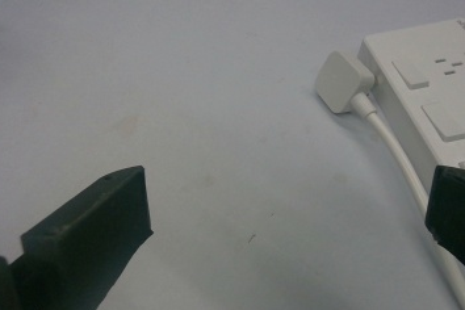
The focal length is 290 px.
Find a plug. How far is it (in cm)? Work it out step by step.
Location: (346, 78)
Endpoints: (323, 99), (360, 62)
Apparent span = sqrt((360 - 323)^2 + (99 - 62)^2) = 52 px
Physical span ≈ 3.6 cm
Depth = focal length * physical span / apparent span = 290 * 3.6 / 52 = 20.1 cm
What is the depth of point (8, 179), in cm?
20.7
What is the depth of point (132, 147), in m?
0.214
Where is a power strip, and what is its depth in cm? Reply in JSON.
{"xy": [457, 101], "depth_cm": 18.4}
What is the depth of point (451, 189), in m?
0.081
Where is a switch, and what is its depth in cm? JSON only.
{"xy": [415, 80], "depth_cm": 19.2}
